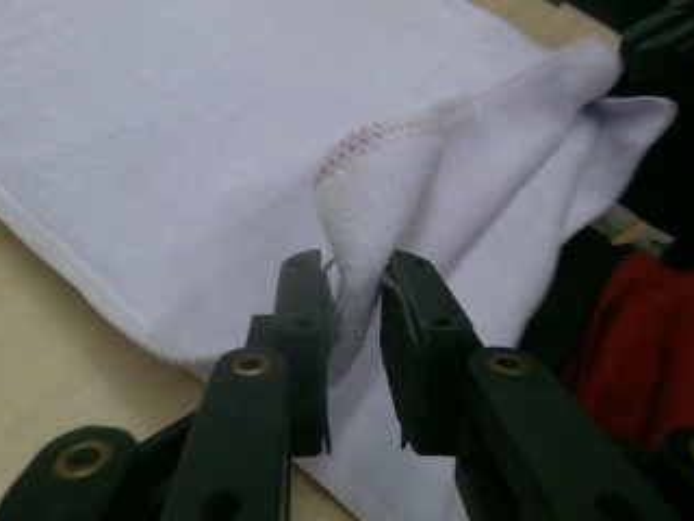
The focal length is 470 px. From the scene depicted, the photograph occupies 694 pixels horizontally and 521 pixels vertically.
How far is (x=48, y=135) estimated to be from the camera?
0.172 metres

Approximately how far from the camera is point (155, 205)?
172 mm

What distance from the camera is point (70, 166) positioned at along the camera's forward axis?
0.551ft

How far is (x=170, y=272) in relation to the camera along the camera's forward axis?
159 millimetres

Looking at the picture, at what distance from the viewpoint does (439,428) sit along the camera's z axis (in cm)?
7.9

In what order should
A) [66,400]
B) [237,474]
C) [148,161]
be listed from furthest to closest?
1. [148,161]
2. [66,400]
3. [237,474]

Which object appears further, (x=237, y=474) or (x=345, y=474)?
(x=345, y=474)

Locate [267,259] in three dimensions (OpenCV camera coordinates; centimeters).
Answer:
(-3.1, 0.0, 17.9)

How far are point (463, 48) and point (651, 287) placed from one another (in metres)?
0.201

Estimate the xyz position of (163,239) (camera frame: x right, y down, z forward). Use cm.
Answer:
(-6.6, -0.7, 16.5)

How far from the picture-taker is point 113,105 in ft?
0.632

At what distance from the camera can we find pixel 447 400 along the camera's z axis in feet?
0.257

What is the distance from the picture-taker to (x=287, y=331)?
0.079m

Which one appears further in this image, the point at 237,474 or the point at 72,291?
the point at 72,291

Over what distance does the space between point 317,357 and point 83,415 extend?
8.6 centimetres

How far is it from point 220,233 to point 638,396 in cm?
21.4

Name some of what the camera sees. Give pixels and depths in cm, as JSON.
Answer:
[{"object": "towel", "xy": [358, 250], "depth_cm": 10.0}]

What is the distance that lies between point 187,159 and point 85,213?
48 millimetres
